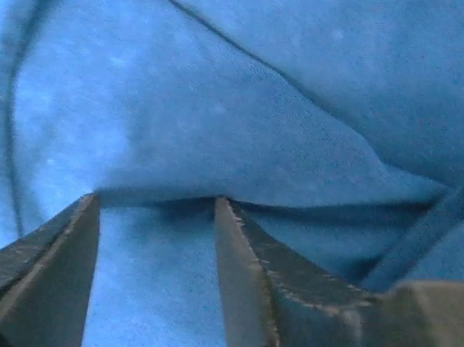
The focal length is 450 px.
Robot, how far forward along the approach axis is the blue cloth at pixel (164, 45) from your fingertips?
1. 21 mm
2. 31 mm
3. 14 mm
2
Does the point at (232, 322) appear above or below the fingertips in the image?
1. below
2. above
1
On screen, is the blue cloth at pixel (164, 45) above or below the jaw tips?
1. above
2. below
1
